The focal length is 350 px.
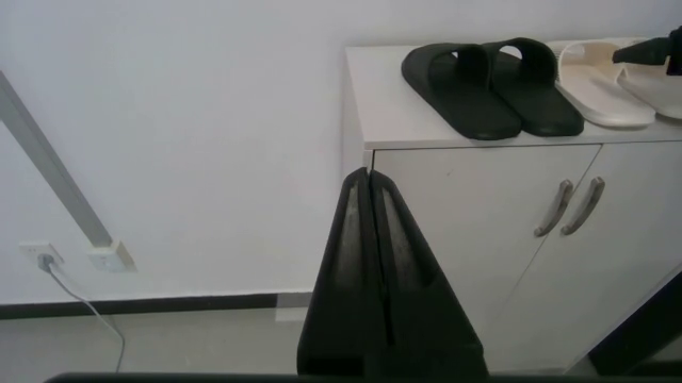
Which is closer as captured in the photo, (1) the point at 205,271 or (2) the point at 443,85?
(2) the point at 443,85

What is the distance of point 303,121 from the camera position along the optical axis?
0.55 meters

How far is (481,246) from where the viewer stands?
1.323ft

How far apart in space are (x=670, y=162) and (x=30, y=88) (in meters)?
0.79

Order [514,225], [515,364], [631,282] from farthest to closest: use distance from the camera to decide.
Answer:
[515,364]
[631,282]
[514,225]

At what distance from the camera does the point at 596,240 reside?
416mm

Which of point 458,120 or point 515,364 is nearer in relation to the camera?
point 458,120

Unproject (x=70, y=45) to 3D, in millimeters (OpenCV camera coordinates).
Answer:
(-354, -200, 462)

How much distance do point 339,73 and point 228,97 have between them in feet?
0.55

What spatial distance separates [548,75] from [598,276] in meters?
0.29

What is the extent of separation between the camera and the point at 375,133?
0.992ft

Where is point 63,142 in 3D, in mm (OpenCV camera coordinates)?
(-434, -85, 551)

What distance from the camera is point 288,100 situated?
530mm

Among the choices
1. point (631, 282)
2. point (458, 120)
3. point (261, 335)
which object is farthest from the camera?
point (261, 335)

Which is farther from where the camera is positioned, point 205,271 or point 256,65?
point 205,271

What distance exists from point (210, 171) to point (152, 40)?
0.715 feet

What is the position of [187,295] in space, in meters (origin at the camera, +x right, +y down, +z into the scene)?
(-0.358, 0.237, 0.828)

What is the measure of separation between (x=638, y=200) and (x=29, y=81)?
786 millimetres

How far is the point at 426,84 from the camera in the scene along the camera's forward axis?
346mm

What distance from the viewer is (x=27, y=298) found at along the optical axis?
2.637ft

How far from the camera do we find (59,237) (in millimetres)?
684

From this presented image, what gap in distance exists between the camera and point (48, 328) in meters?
0.83

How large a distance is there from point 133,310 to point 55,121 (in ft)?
1.67
